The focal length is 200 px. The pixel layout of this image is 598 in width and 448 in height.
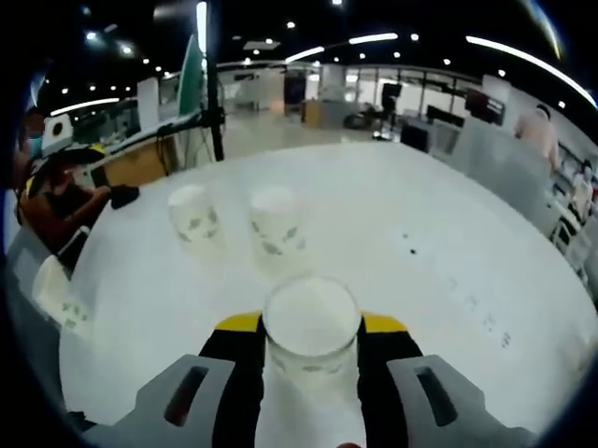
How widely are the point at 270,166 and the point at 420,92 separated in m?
5.76

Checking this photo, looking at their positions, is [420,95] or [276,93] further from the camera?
[276,93]

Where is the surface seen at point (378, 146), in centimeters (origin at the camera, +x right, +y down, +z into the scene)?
(28.2, -32.9, 72.5)

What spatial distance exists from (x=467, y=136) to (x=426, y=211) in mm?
577

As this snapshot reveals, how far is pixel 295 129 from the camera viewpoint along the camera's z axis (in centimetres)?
460.6

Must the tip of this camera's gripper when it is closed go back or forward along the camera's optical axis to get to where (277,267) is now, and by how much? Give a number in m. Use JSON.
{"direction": "forward", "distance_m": 0.101}

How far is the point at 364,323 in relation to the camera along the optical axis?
0.09 meters

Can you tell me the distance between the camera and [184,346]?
5.43 inches

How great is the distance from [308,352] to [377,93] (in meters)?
6.13

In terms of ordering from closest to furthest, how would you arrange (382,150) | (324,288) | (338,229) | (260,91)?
(324,288)
(338,229)
(382,150)
(260,91)

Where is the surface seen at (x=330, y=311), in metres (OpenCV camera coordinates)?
(0.011, 0.044, 0.096)

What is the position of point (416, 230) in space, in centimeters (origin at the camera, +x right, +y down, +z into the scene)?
(17.8, 0.5, 29.7)

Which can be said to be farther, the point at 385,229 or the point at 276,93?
the point at 276,93

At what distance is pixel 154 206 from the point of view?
0.33m

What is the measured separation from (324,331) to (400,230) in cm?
25.7

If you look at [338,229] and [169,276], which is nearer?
[169,276]

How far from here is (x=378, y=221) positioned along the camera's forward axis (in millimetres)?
311

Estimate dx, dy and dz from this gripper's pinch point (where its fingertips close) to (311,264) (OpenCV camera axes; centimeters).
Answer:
(-0.9, -1.0, 10.8)

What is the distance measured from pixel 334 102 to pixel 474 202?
4.99 m

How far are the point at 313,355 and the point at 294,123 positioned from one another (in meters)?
5.92

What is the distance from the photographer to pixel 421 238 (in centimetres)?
28.1

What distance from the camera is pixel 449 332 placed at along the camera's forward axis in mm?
155

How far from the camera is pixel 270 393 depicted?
11.8 centimetres

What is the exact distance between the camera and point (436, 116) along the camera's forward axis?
130.91 inches

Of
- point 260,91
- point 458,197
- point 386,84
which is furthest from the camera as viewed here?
point 260,91

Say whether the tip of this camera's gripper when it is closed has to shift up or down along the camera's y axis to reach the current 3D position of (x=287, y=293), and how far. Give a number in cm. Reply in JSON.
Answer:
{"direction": "up", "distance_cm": 1.9}

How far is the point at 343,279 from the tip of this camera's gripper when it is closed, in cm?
9.6
